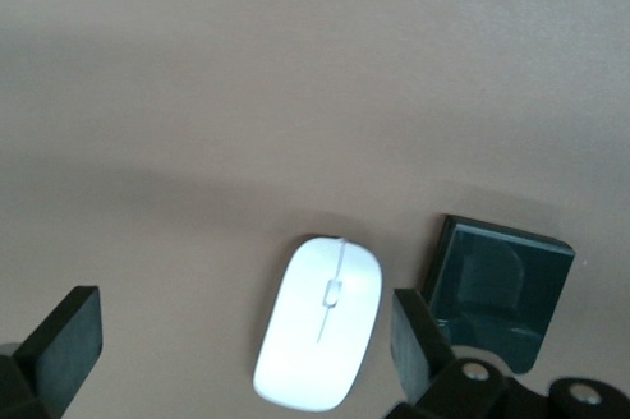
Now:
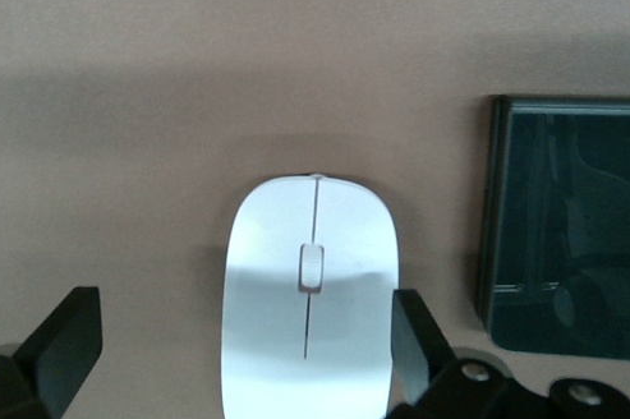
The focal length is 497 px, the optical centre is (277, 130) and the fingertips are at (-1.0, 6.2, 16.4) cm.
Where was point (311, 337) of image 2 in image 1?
[323, 333]
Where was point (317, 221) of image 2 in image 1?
[341, 267]
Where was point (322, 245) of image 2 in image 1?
[341, 281]
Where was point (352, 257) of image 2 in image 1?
[356, 291]
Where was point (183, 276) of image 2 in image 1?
[244, 288]
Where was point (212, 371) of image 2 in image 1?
[251, 354]
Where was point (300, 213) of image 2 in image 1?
[331, 261]
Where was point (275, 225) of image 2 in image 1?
[314, 265]
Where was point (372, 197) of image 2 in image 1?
[372, 258]
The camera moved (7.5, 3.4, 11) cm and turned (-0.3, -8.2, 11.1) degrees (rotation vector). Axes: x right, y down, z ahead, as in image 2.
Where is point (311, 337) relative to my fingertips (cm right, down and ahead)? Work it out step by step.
Same point in image 1: (323, 333)
Lens distortion: small
Without the rotation = (323, 333) rotated by (0.3, 8.2, -11.1) degrees = (435, 316)
Disparity in x = 435 − 311 = 124 px
Pixels from centre = 435 − 277 = 158 px
Depth = (focal length × move right − pixels from centre × move ahead) / disparity = (497 × 7.5 − 158 × 11) / 124 = (3727.5 − 1738) / 124 = 1989.5 / 124 = 16.0 cm
Right of the camera = (x − centre x) × depth / focal length = (311 − 277) × 16.0 / 497 = 1.1 cm
Down from the camera = (y − centre y) × depth / focal length = (337 − 130) × 16.0 / 497 = 6.7 cm
From the fingertips = (right, down, depth) − fingertips = (1.1, 6.7, 16.0) − (-1.0, 6.2, 16.4) = (2.1, 0.5, -0.4) cm
Is that point where the fingertips would close? maybe
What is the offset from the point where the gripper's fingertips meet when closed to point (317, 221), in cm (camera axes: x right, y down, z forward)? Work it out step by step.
Same point in image 1: (341, 267)
Lens distortion: small
Without the rotation = (341, 267) rotated by (0.3, 8.2, -11.1) degrees = (441, 246)
Disparity in x = 441 − 317 = 124 px
Pixels from centre = 441 − 277 = 164 px
Depth = (focal length × move right − pixels from centre × move ahead) / disparity = (497 × 7.5 − 164 × 11) / 124 = (3727.5 − 1804) / 124 = 1923.5 / 124 = 15.5 cm
Right of the camera = (x − centre x) × depth / focal length = (317 − 277) × 15.5 / 497 = 1.2 cm
Down from the camera = (y − centre y) × depth / focal length = (221 − 130) × 15.5 / 497 = 2.8 cm
From the fingertips = (right, down, depth) − fingertips = (1.2, 2.8, 15.5) − (-1.0, 6.2, 16.4) = (2.2, -3.4, -0.9) cm
Is that point where the fingertips would close? no
